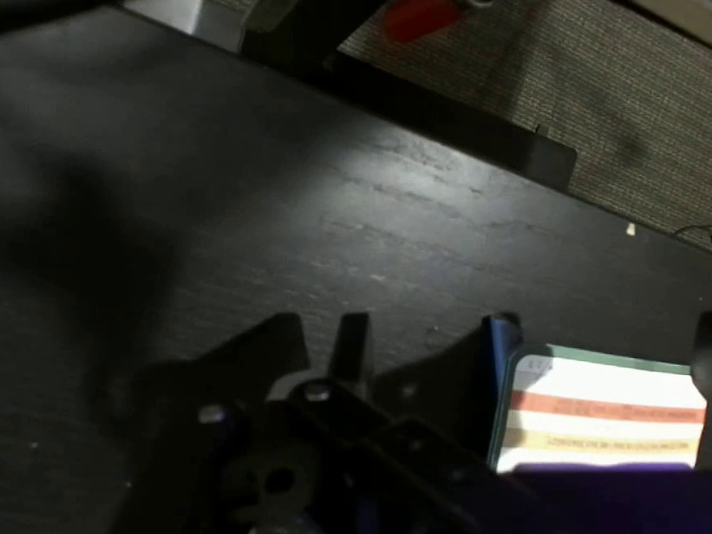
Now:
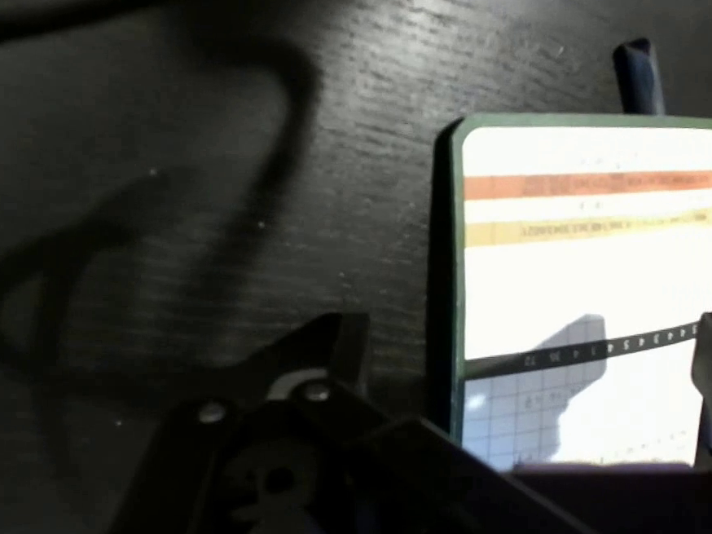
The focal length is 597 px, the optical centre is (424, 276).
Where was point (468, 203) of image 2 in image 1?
hidden
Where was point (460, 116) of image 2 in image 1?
hidden
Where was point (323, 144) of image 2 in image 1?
hidden
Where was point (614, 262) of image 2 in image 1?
hidden
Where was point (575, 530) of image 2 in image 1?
on the gripper
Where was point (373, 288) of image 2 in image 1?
out of view
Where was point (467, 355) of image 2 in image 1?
out of view
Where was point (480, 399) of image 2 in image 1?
out of view
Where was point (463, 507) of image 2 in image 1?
on the gripper
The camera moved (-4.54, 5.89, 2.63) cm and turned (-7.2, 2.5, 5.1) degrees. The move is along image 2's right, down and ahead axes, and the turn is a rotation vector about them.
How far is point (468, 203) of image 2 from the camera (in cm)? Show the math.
Same point in image 1: hidden, so can't triangulate
Estimated depth: about 16.5 cm
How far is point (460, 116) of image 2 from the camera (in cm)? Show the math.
Same point in image 1: hidden, so can't triangulate
Estimated depth: about 16.4 cm
